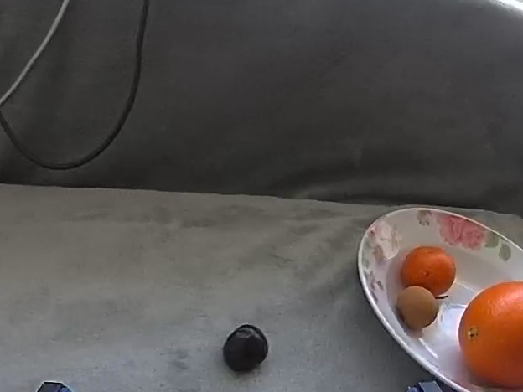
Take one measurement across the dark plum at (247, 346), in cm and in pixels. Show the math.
True span ≈ 2.6 cm
Opposite edges: (227, 367), (263, 331)
Span in the image = sqrt((263 - 227)^2 + (367 - 331)^2) = 51 px
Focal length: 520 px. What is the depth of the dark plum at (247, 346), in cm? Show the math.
Distance from the camera = focal length * true span / span in the image = 520 * 2.6 / 51 = 26.5 cm
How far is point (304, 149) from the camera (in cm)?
40.2
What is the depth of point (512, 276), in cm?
35.7
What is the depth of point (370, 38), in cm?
34.5
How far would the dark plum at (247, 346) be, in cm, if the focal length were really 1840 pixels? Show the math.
Distance from the camera = focal length * true span / span in the image = 1840 * 2.6 / 51 = 93.8 cm
